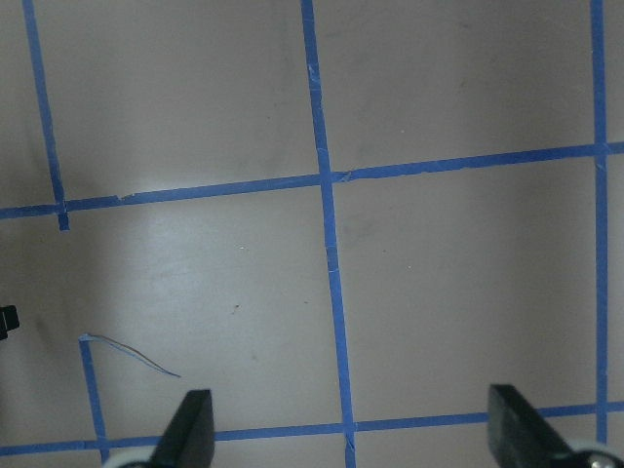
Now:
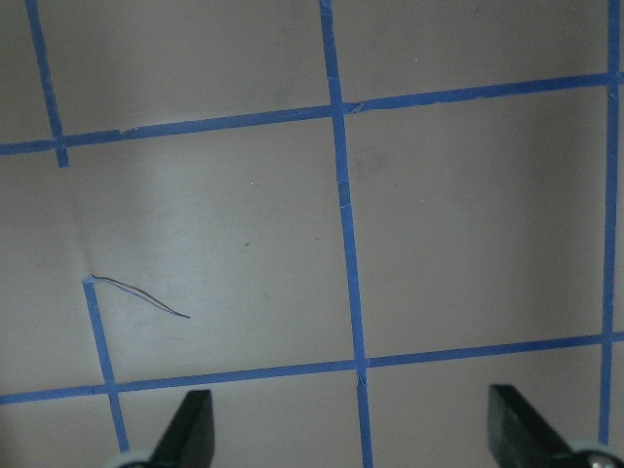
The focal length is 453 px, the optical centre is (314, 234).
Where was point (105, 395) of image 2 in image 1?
[97, 450]
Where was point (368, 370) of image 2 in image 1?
[356, 433]
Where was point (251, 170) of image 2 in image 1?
[241, 235]
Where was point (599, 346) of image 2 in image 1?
[593, 416]
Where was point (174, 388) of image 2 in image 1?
hidden
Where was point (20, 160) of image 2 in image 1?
[24, 223]
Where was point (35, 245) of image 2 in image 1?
[35, 303]
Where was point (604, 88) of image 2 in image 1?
[592, 159]
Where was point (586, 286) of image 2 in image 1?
[579, 355]
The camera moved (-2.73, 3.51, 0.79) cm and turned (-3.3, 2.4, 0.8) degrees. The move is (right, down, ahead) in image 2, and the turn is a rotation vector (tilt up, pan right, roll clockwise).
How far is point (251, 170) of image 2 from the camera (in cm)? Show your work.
In image 1: (241, 235)
Lens distortion: small
With the camera's turn undone = (241, 235) rotated by (3.3, -2.4, -0.8) degrees = (221, 210)
Disparity in y = 210 - 170 = 40 px
Pixels from centre = 210 - 234 = -24 px
Depth = (focal length × move down - pixels from centre × move ahead) / disparity = (453 × 3.51 - (-24) × 0.79) / 40 = (1590.03 - (-18.96)) / 40 = 1608.99 / 40 = 40.2 cm
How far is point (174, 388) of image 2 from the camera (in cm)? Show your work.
In image 1: hidden, so can't triangulate
Depth by eye ≈ 44.7 cm
